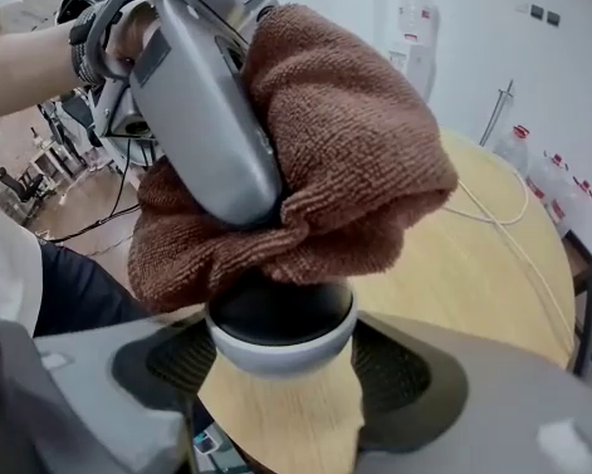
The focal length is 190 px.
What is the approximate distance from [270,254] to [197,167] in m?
0.042

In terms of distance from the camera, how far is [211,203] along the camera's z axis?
2.59 inches

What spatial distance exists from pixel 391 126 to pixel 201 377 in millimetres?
103

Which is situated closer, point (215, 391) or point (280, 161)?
point (280, 161)

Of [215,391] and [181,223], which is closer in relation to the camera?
[181,223]

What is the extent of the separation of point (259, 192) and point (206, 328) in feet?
0.167

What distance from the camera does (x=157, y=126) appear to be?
55mm

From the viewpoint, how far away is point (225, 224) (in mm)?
73

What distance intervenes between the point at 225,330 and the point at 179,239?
0.047m

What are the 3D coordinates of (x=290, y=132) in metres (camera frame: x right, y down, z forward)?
(-0.001, -0.032, 0.054)

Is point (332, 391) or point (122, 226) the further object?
point (122, 226)

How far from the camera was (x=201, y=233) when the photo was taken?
3.01 inches

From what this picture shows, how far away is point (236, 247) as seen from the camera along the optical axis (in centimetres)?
7.3

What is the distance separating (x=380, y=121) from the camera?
44mm

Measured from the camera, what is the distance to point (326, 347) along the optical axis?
0.179 ft

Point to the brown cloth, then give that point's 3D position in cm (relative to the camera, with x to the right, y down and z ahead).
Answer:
(342, 181), at (1.3, -1.5, 5.0)

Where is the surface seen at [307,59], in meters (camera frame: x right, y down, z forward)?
(0.005, -0.055, 0.046)

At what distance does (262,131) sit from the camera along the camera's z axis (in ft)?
0.198
